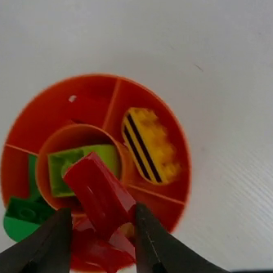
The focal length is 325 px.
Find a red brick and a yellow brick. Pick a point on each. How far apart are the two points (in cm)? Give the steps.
Red brick: pixel (98, 188), depth: about 13.6 cm
Yellow brick: pixel (150, 144), depth: about 23.7 cm
Offset across the image: about 4.3 cm
Depth offset = 23.7 - 13.6 = 10.1 cm
Distance = sqrt(offset across the image^2 + depth offset^2) = sqrt(4.3^2 + 10.1^2) = 11.0 cm
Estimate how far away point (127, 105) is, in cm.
25.0
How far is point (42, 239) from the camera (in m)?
0.10
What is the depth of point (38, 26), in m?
0.36
